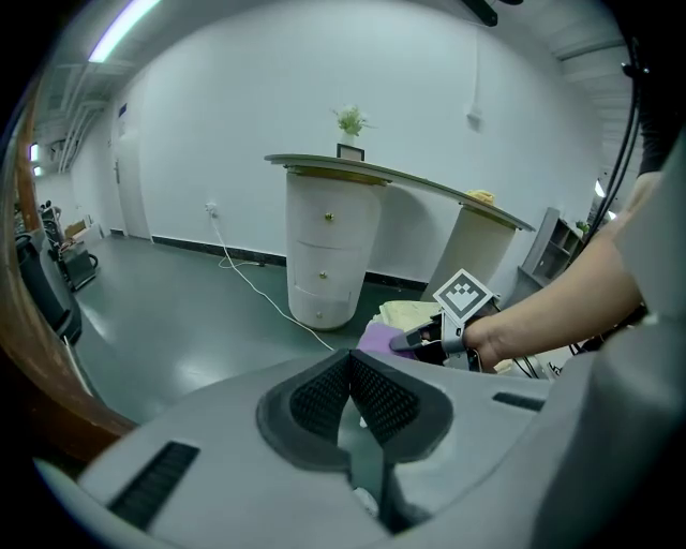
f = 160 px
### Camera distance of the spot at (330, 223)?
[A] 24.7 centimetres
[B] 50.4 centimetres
[B] 50.4 centimetres

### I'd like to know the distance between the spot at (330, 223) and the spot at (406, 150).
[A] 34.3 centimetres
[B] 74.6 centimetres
[B] 74.6 centimetres

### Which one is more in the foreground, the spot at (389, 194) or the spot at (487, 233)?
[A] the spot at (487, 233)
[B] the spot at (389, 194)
[A] the spot at (487, 233)

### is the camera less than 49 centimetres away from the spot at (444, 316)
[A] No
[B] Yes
[B] Yes

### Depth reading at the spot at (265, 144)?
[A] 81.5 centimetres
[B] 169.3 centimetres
[A] 81.5 centimetres

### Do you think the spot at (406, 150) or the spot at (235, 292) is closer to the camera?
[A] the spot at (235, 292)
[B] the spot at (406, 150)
[B] the spot at (406, 150)

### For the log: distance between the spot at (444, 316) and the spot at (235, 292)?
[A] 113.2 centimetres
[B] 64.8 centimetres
[A] 113.2 centimetres

